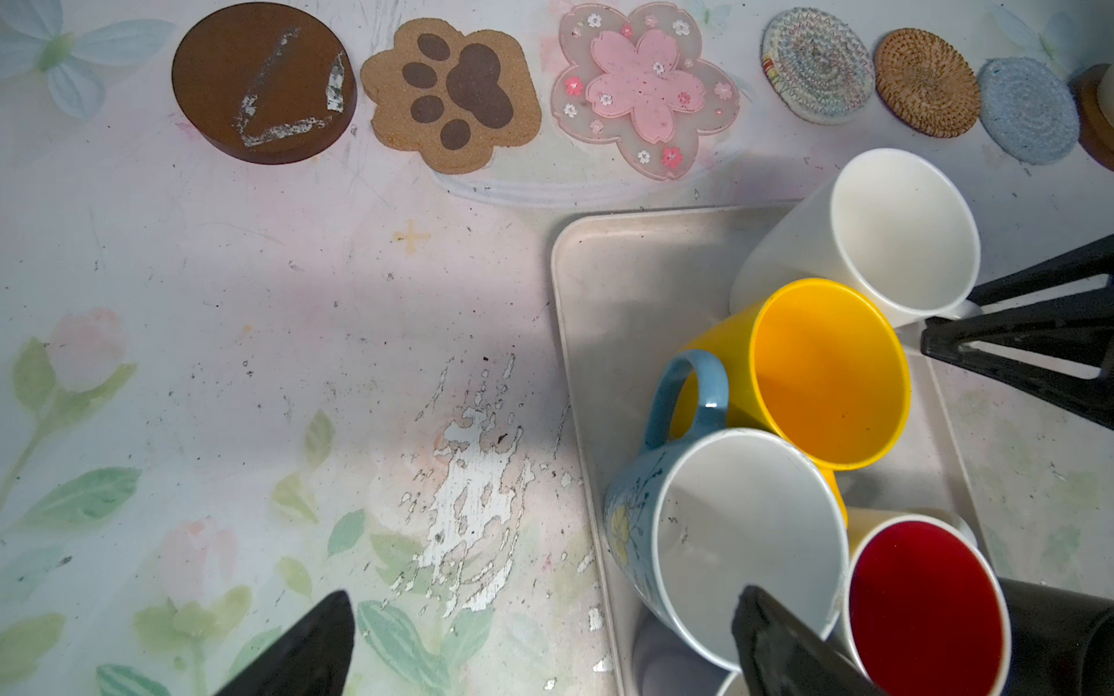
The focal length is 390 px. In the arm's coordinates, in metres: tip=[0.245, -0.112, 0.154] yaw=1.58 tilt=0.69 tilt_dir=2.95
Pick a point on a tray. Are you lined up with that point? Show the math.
Tray: at (644, 269)
Spot straight below the gripper: (500, 520)
Error right in the image ≈ 0.099 m
Error up in the image ≈ 0.158 m
Image right, in the arm's axes = (cos(yaw), sin(yaw)) = (cos(1.58), sin(1.58)) = (-0.009, 1.000)
Image up, in the arm's axes = (-sin(yaw), cos(yaw)) = (-1.000, -0.009)
Move = error right · image right + error up · image up = 0.099 · (-0.009, 1.000) + 0.158 · (-1.000, -0.009) = (-0.159, 0.098) m
Goal = tip + move = (0.245, -0.112) + (-0.159, 0.098) = (0.086, -0.014) m
Distance to move = √((-0.159)² + 0.098²) = 0.187 m
Lined up (within 0.02 m)? 0.187 ≥ 0.02, so no
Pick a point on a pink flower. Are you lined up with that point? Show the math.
Pink flower: at (644, 93)
Spot straight below the gripper: (500, 520)
Error right in the image ≈ 0.108 m
Error up in the image ≈ 0.300 m
Image right, in the arm's axes = (cos(yaw), sin(yaw)) = (cos(1.58), sin(1.58)) = (-0.009, 1.000)
Image up, in the arm's axes = (-sin(yaw), cos(yaw)) = (-1.000, -0.009)
Move = error right · image right + error up · image up = 0.108 · (-0.009, 1.000) + 0.300 · (-1.000, -0.009) = (-0.301, 0.105) m
Goal = tip + move = (0.245, -0.112) + (-0.301, 0.105) = (-0.056, -0.007) m
Distance to move = √((-0.301)² + 0.105²) = 0.319 m
Lined up (within 0.02 m)? 0.319 ≥ 0.02, so no
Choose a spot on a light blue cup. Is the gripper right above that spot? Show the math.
Light blue cup: at (760, 537)
Spot straight below the gripper: (500, 520)
Error right in the image ≈ 0.127 m
Error up in the image ≈ -0.004 m
Image right, in the arm's axes = (cos(yaw), sin(yaw)) = (cos(1.58), sin(1.58)) = (-0.009, 1.000)
Image up, in the arm's axes = (-sin(yaw), cos(yaw)) = (-1.000, -0.009)
Move = error right · image right + error up · image up = 0.127 · (-0.009, 1.000) + (-0.004) · (-1.000, -0.009) = (0.003, 0.127) m
Goal = tip + move = (0.245, -0.112) + (0.003, 0.127) = (0.248, 0.015) m
Distance to move = √(0.003² + 0.127²) = 0.127 m
Lined up (within 0.02 m)? 0.127 ≥ 0.02, so no
